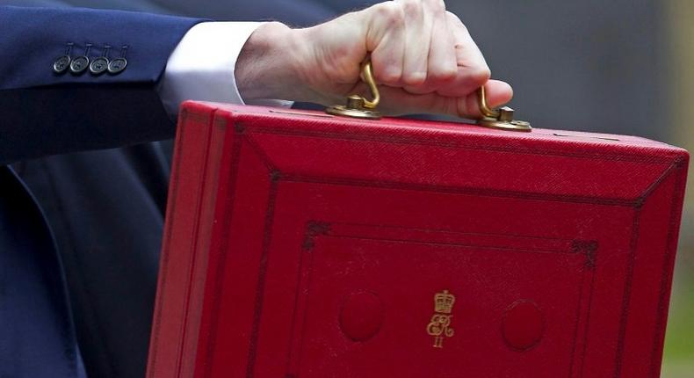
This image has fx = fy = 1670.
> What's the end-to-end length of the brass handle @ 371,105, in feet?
0.5
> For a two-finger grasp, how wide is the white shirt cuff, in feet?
0.2
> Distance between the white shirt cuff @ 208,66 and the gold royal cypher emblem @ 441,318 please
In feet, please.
1.0
